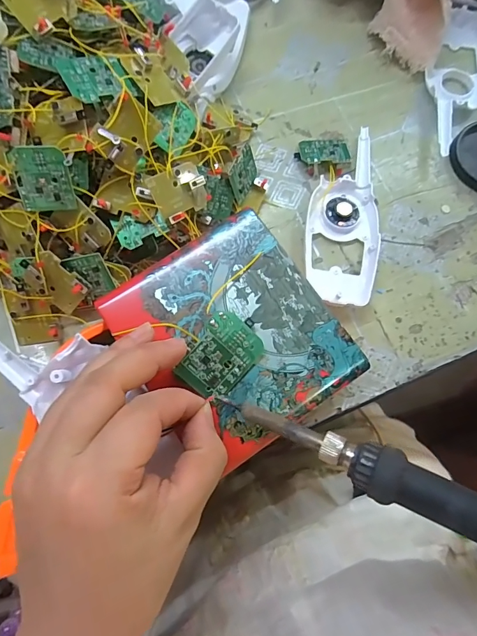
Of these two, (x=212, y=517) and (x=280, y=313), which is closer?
(x=280, y=313)

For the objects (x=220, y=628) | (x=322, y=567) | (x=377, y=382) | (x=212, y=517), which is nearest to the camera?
(x=220, y=628)

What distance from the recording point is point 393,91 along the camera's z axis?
14.36 inches

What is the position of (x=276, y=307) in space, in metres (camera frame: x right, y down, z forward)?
(0.021, -0.006, 0.216)

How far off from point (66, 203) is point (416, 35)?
342 millimetres

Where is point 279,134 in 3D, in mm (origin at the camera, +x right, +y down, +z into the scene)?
(37, -165, 350)

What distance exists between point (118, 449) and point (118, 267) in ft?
0.555

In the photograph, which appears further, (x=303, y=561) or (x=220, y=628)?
(x=303, y=561)

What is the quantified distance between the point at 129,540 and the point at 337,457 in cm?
8.9

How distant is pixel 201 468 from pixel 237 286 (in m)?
0.098

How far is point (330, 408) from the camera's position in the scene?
29.1cm

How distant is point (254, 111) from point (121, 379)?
0.968 feet

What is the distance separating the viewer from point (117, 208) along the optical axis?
27.8 centimetres

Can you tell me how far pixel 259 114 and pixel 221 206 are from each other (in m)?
0.112

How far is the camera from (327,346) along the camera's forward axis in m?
0.212

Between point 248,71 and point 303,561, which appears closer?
point 303,561

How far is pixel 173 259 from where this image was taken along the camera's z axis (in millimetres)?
224

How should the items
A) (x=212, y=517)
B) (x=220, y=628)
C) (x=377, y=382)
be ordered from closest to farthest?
(x=220, y=628) < (x=377, y=382) < (x=212, y=517)

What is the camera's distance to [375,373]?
302mm

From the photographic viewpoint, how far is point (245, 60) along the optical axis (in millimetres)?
370

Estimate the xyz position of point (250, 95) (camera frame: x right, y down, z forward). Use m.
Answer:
(0.011, -0.206, 0.361)

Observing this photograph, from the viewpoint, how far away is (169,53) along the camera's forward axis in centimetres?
31.6

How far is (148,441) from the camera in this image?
0.153m
